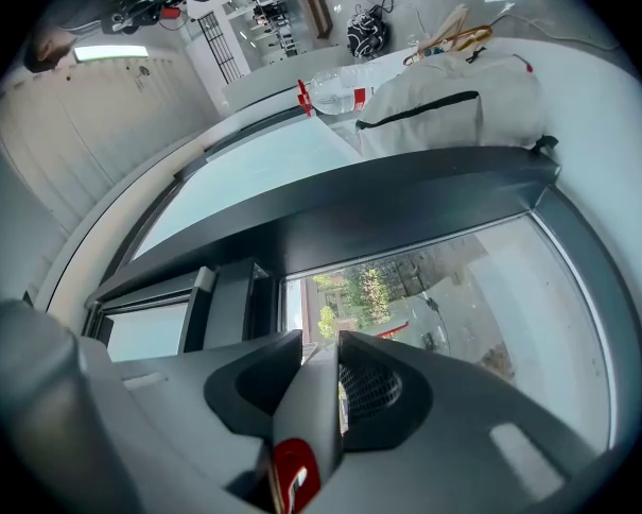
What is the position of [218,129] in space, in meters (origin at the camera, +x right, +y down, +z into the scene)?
(-1.583, -1.942, 1.797)

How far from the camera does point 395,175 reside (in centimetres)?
16.2

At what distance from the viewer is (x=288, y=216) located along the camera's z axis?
0.168 metres

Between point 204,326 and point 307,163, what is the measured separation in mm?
625

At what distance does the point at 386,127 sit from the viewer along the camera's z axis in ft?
0.717

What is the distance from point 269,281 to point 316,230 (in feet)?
0.408

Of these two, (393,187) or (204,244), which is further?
(204,244)

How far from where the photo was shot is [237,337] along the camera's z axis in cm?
15.4

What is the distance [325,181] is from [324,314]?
195mm

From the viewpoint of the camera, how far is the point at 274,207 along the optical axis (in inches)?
7.21

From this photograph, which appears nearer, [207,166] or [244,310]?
[244,310]

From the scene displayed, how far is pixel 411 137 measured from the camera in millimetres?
212

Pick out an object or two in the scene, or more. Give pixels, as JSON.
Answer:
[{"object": "pane", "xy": [463, 295]}, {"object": "squeegee", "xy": [302, 439]}, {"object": "bottle", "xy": [337, 88]}]

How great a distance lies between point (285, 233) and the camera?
188mm

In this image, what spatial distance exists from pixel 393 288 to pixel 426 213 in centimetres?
12.5

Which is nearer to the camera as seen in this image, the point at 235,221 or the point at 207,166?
the point at 235,221

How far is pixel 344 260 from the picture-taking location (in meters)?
0.252

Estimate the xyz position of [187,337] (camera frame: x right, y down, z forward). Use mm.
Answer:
(-162, 98, 150)
